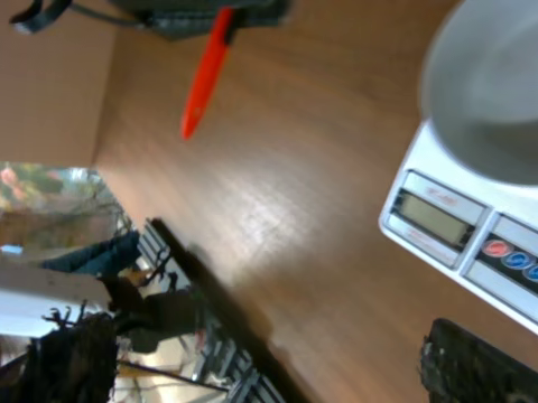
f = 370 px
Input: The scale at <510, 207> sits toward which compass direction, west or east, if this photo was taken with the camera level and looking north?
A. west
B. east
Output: B. east
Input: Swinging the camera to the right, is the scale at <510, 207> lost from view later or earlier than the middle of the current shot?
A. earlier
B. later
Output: B. later
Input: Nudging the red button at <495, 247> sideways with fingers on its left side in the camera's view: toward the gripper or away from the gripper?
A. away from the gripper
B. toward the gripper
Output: A. away from the gripper
